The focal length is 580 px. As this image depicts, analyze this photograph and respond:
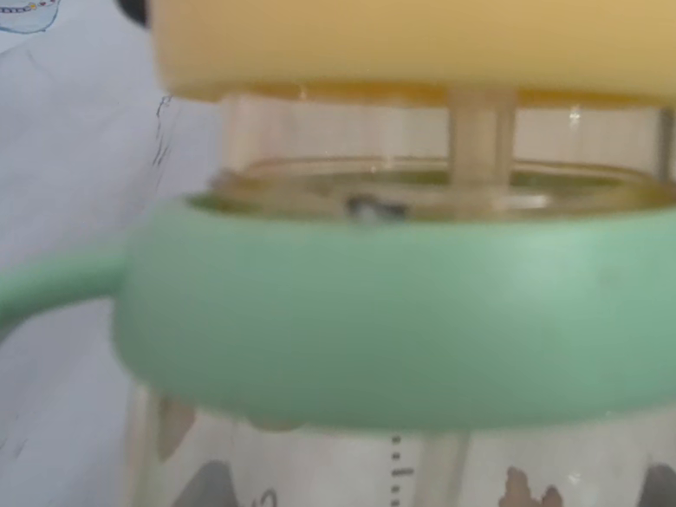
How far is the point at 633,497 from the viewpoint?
49mm

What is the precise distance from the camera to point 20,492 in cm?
22.5

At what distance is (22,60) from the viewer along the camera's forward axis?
54.1 cm

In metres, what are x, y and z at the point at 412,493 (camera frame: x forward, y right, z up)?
(0.049, 0.006, -0.018)

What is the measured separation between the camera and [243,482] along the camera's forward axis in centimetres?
5.5

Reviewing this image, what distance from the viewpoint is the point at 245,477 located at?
0.178 feet

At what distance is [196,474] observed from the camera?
57 millimetres

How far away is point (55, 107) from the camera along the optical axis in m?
0.456

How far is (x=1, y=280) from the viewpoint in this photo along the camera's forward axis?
6.2 cm

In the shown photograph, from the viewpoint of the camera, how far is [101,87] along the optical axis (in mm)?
470
